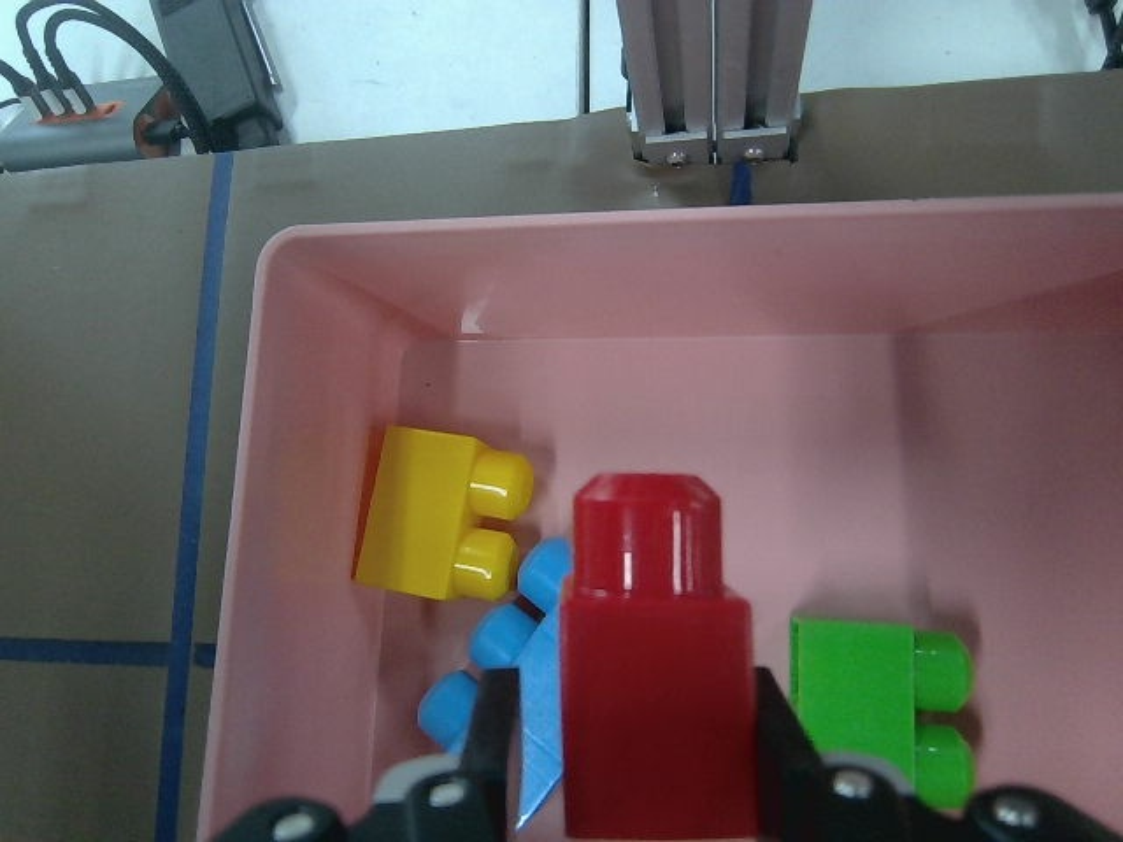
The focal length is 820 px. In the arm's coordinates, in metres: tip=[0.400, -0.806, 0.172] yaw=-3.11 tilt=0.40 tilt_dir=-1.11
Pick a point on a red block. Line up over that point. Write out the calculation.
Red block: at (657, 639)
Where the gripper would land: (625, 714)
Gap right in the picture ≈ 0.008 m
Gap up in the picture ≈ 0.015 m
Picture right, in the arm's axes = (cos(yaw), sin(yaw)) = (cos(-3.11), sin(-3.11)) = (-1.000, -0.032)
Picture up, in the arm's axes = (-sin(yaw), cos(yaw)) = (0.032, -1.000)
Move = gap right × picture right + gap up × picture up = 0.008 × (-1.000, -0.032) + 0.015 × (0.032, -1.000) = (-0.008, -0.015) m
Target = tip + move = (0.400, -0.806) + (-0.008, -0.015) = (0.392, -0.821) m
Distance to move = √((-0.008)² + (-0.015)²) = 0.017 m
Already lined up (within 0.02 m)? 0.017 < 0.02, so yes
